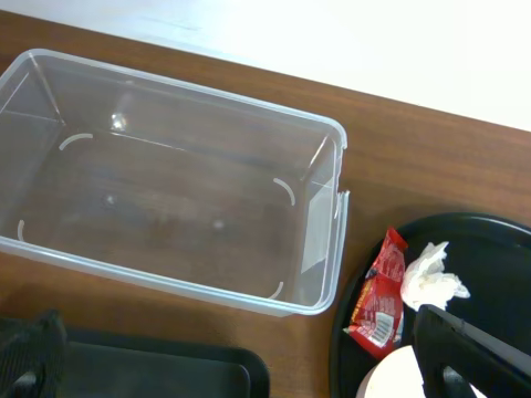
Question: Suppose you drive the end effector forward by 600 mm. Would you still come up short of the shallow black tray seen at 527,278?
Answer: No

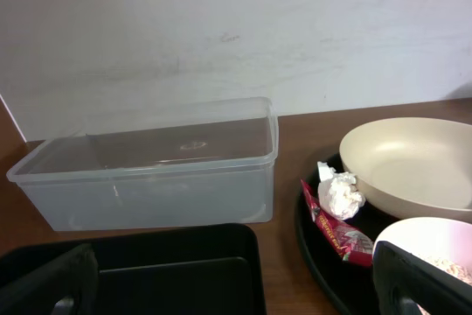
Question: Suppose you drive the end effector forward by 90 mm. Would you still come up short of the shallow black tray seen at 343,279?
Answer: Yes

